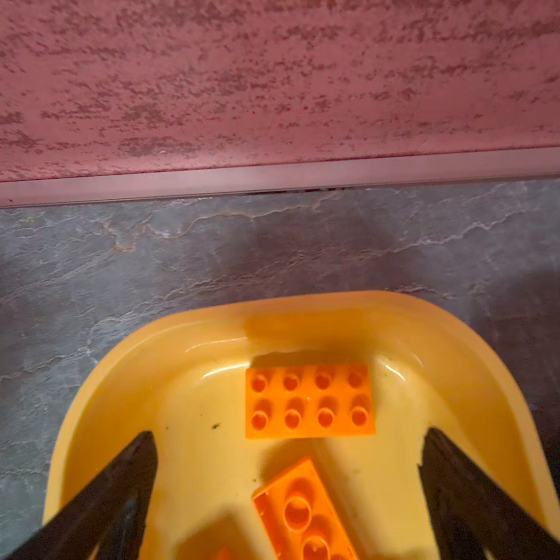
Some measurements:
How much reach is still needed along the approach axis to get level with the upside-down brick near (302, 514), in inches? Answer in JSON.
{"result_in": 0.7}
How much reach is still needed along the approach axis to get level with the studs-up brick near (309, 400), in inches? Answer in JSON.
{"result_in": 2.1}
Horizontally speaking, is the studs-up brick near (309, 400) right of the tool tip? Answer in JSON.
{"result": true}
